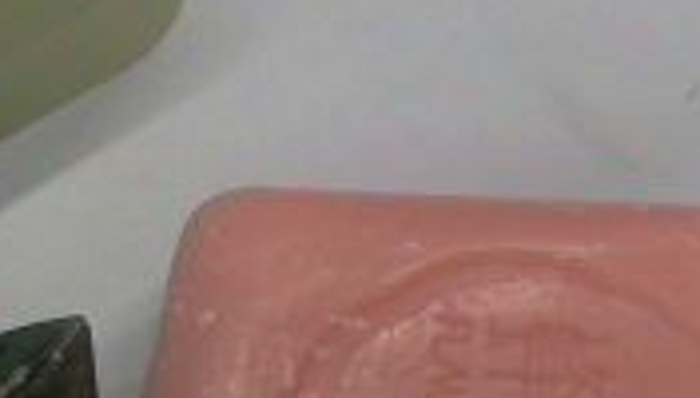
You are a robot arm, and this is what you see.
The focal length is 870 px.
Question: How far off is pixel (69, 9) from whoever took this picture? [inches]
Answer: 5.2 in

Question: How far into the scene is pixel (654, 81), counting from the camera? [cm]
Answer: 13.1 cm

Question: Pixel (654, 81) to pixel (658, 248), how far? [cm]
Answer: 5.2 cm

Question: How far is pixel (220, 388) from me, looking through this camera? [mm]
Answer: 75 mm

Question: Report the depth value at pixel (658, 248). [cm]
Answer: 8.7 cm

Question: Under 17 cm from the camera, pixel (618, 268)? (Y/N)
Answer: Y

